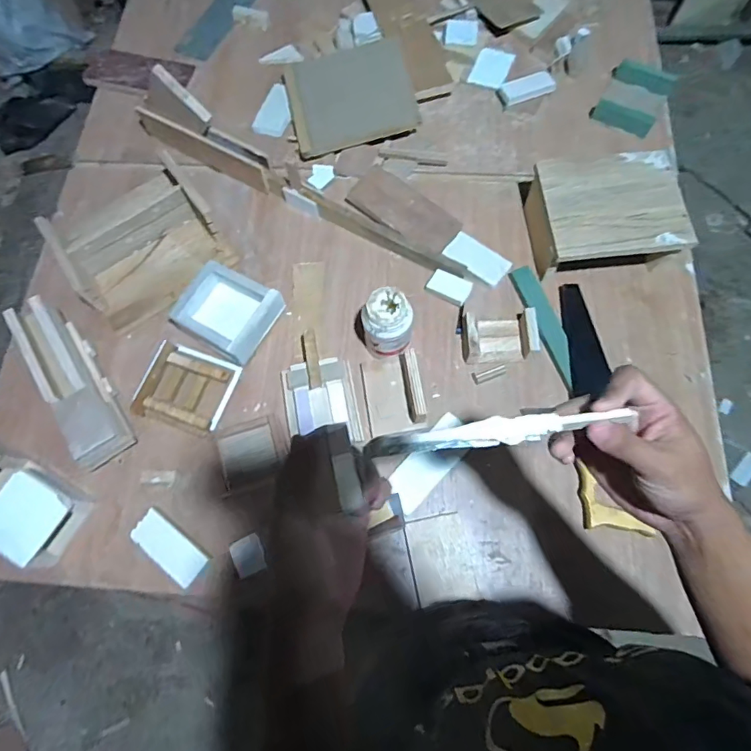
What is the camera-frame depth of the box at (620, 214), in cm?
84.8
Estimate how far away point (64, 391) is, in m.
0.75
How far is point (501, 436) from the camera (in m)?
0.30
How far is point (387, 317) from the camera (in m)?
0.75
